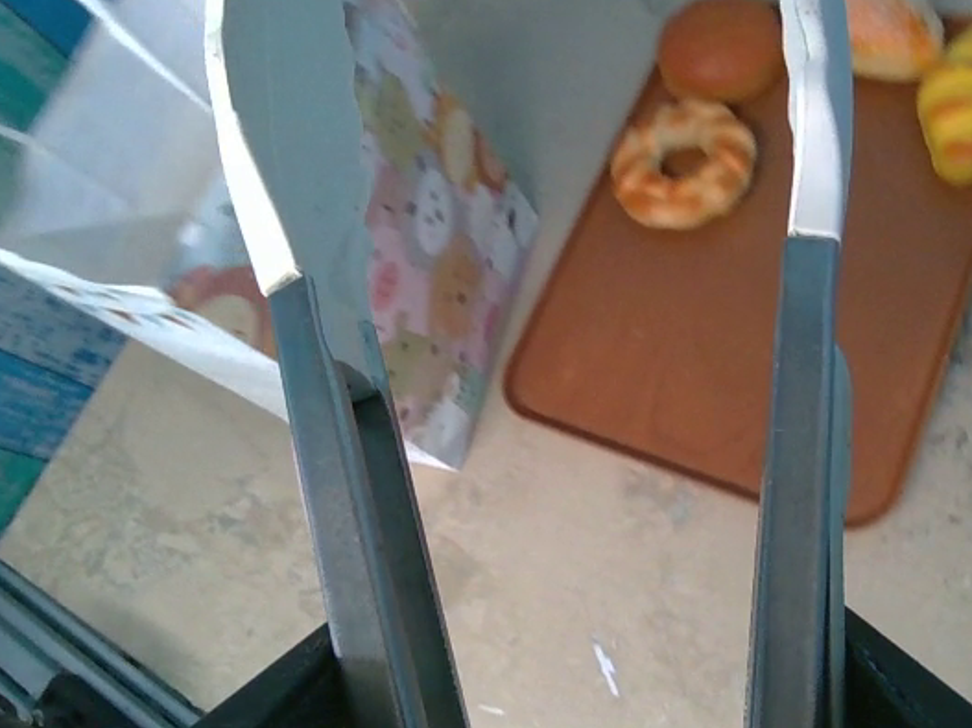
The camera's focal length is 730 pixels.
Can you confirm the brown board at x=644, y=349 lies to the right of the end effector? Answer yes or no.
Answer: yes
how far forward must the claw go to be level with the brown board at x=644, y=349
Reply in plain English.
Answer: The approach depth from the fingertips to the brown board at x=644, y=349 is about 383 mm.
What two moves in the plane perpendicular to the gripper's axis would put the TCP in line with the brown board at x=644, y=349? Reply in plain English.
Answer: To line the gripper up with the brown board at x=644, y=349 in its own frame, it should move 36 mm right and 128 mm down.
